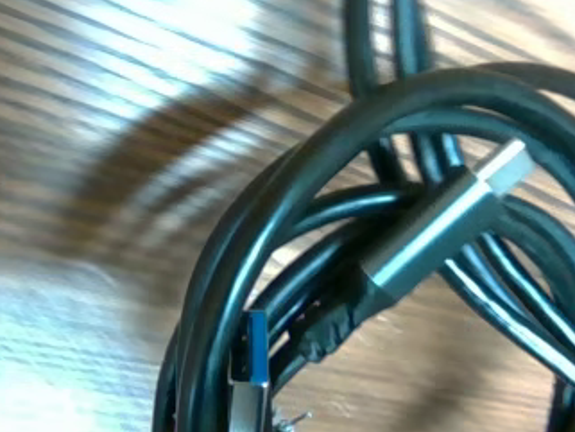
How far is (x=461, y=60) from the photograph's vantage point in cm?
14.0

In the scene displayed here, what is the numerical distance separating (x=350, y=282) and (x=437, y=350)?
7.5 cm

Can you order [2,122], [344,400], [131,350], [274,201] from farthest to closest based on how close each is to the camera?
[344,400]
[131,350]
[2,122]
[274,201]

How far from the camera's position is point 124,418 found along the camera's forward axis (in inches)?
5.03

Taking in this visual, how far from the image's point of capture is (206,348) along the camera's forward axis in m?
0.078

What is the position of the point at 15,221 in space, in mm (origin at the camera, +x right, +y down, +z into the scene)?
(-53, 1, 109)

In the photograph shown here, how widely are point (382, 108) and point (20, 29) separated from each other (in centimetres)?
6.5

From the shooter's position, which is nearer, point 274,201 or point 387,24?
point 274,201

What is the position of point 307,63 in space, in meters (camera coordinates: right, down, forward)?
(0.004, -0.032, 0.125)

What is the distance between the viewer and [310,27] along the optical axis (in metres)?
0.123

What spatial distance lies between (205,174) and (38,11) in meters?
0.043

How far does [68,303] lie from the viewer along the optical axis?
11.6cm

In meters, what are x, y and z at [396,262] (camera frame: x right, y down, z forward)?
(0.018, 0.008, 0.097)

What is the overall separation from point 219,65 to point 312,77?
0.021m

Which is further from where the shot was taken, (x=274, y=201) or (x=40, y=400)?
(x=40, y=400)

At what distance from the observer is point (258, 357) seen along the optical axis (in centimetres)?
8.1

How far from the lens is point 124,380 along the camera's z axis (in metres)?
0.126

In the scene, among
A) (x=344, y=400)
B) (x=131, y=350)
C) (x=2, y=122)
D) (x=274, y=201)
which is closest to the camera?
(x=274, y=201)

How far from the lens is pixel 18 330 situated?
0.113m

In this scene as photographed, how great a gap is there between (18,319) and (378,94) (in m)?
0.082

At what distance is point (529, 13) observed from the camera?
0.144m

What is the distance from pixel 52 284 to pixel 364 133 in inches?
2.70
